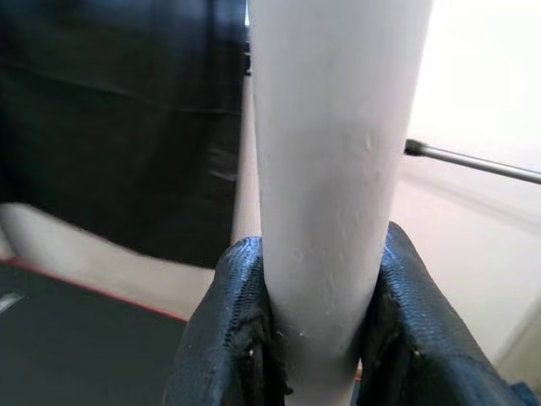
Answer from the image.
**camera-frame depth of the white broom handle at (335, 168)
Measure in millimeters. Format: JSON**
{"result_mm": 56}

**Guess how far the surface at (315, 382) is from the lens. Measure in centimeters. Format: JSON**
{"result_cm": 7.4}

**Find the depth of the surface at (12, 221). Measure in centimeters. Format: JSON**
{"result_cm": 94.0}

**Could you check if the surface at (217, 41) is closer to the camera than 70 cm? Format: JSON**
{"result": true}

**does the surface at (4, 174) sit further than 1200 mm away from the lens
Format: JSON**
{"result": false}

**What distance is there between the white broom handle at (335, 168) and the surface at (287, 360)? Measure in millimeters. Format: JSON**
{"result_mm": 43}

